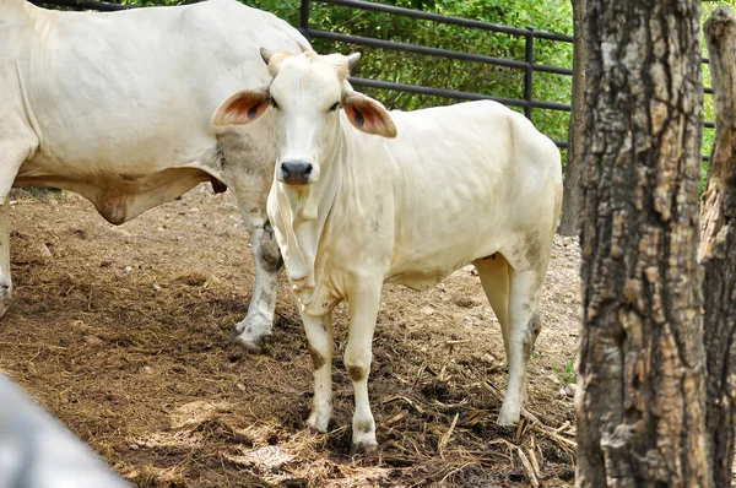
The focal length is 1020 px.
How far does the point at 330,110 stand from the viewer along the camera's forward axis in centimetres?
473

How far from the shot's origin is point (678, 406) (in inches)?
116

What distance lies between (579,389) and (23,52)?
4.64 metres

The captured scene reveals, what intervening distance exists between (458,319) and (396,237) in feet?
8.39

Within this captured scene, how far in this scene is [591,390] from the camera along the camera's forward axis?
3.04 m

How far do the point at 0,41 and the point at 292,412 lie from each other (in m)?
3.06

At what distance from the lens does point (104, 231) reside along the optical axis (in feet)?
26.7

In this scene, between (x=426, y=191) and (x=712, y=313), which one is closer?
(x=712, y=313)

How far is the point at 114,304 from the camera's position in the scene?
6.83 meters

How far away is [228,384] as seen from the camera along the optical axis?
5.82m

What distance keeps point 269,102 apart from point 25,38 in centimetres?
233

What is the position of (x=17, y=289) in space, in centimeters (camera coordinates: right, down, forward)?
(-232, 30, 678)

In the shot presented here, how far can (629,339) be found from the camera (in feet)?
9.77

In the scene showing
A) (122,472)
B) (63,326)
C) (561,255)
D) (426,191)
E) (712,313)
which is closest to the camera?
(712,313)

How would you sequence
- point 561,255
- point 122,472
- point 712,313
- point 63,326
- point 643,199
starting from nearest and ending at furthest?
point 643,199 < point 712,313 < point 122,472 < point 63,326 < point 561,255

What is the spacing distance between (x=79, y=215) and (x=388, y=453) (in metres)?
4.42

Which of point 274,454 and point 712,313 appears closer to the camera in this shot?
point 712,313

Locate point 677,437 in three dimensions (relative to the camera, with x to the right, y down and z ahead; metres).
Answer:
(0.89, 0.56, 2.95)

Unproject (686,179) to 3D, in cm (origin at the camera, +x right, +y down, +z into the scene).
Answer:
(91, -18, 293)

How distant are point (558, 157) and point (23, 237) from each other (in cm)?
405

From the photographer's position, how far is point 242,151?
6266mm

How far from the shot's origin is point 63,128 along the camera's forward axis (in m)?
6.36

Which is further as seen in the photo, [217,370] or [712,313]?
[217,370]
